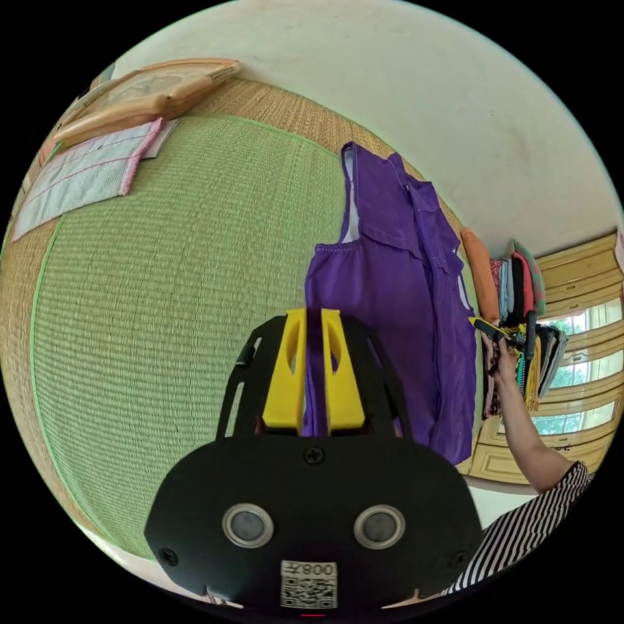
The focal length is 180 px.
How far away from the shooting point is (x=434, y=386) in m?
0.251

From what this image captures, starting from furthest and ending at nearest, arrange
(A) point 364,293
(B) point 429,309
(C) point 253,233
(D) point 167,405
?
(B) point 429,309
(A) point 364,293
(C) point 253,233
(D) point 167,405

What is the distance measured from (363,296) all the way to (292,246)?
0.314 feet

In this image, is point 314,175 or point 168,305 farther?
point 314,175

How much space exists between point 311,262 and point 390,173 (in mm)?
302

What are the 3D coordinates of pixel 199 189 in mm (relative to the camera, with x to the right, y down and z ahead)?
(-117, -130, 138)

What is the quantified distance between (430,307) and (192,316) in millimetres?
334

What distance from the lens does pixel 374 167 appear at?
266mm

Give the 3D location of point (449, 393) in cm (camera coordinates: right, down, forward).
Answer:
(25.2, 14.4, 26.3)

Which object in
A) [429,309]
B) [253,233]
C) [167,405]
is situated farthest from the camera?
[429,309]

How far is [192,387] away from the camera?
122 mm

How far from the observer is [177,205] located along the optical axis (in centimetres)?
12.7

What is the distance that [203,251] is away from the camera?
0.454 ft

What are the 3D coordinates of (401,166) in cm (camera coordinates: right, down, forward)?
(21.0, -35.6, 31.6)

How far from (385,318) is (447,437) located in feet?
1.008

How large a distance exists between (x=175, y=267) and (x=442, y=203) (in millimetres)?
831

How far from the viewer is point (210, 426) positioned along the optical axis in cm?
12.1

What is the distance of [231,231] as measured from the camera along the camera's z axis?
0.152 metres

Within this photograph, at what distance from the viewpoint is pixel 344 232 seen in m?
0.218

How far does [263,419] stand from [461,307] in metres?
0.504

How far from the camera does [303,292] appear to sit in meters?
0.181

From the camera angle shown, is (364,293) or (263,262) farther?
(364,293)
